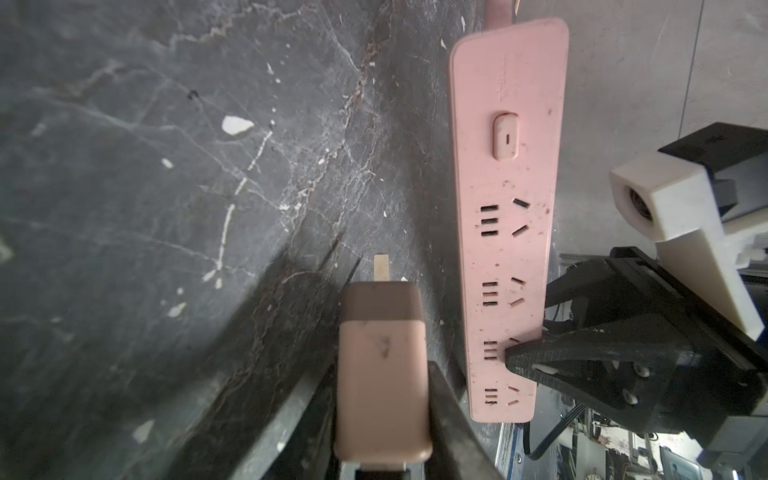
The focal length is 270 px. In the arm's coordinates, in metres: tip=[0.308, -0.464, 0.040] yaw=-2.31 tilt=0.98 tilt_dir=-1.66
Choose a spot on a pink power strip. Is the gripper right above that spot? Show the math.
Pink power strip: at (507, 250)
Spot straight below the gripper: (340, 363)
Error right in the picture ~ 0.064 m
Error up in the picture ~ 0.043 m
Picture right, in the arm's axes = (cos(yaw), sin(yaw)) = (cos(-2.31), sin(-2.31)) = (-0.674, -0.739)
Picture up, in the arm's axes = (-sin(yaw), cos(yaw)) = (0.739, -0.674)
Move = error right * picture right + error up * picture up = 0.064 * (-0.674, -0.739) + 0.043 * (0.739, -0.674) = (-0.011, -0.076) m
Goal = tip + move = (0.308, -0.464) + (-0.011, -0.076) = (0.297, -0.540) m
Length of the move = sqrt((-0.011)**2 + (-0.076)**2) = 0.077 m
Lined up (within 0.02 m)? 0.077 >= 0.02, so no
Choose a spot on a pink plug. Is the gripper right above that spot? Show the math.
Pink plug: at (383, 375)
Spot straight below the gripper: (340, 363)
Error right in the picture ~ -0.017 m (measured parallel to the ground, though from here the point appears right of the landing spot)
Error up in the picture ~ 0.011 m (measured parallel to the ground, though from here the point appears below the landing spot)
Picture right, in the arm's axes = (cos(yaw), sin(yaw)) = (cos(-2.31), sin(-2.31)) = (-0.674, -0.739)
Picture up, in the arm's axes = (-sin(yaw), cos(yaw)) = (0.739, -0.674)
Move = error right * picture right + error up * picture up = -0.017 * (-0.674, -0.739) + 0.011 * (0.739, -0.674) = (0.020, 0.005) m
Goal = tip + move = (0.308, -0.464) + (0.020, 0.005) = (0.328, -0.459) m
Length of the move = sqrt(0.020**2 + 0.005**2) = 0.021 m
Lined up (within 0.02 m)? 0.021 >= 0.02, so no
